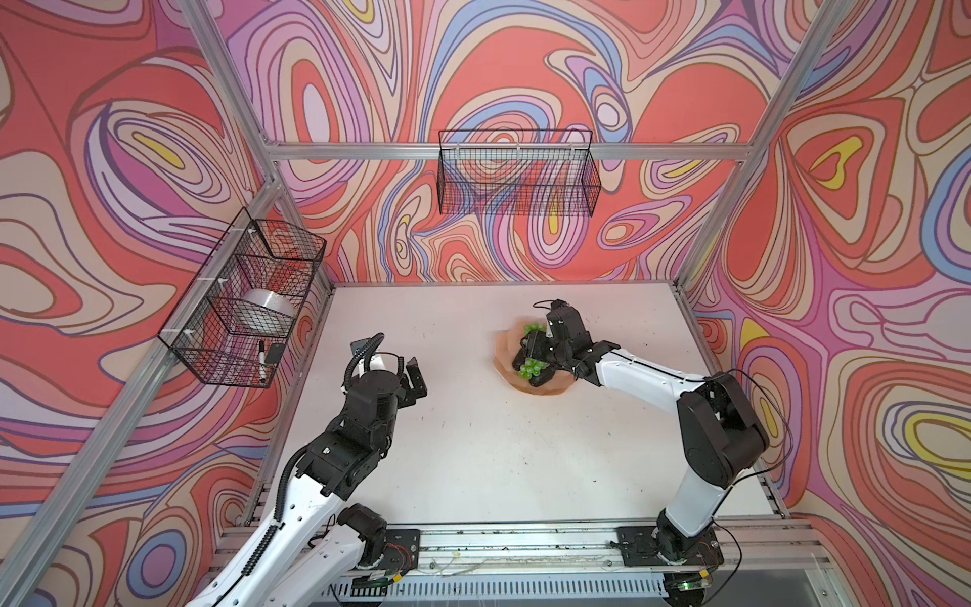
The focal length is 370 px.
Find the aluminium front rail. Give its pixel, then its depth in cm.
(763, 545), 77.0 cm
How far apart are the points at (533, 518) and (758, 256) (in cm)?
82.4
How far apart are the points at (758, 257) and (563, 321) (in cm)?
58.0
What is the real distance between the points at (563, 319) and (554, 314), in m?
0.028
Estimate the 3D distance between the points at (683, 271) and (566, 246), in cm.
41.4
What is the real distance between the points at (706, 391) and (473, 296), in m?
0.828
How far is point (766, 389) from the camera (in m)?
0.898
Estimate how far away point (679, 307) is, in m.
1.197
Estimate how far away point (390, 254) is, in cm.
118.3
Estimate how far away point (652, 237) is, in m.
1.158
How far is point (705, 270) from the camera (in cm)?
115.9
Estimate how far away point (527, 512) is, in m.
0.797
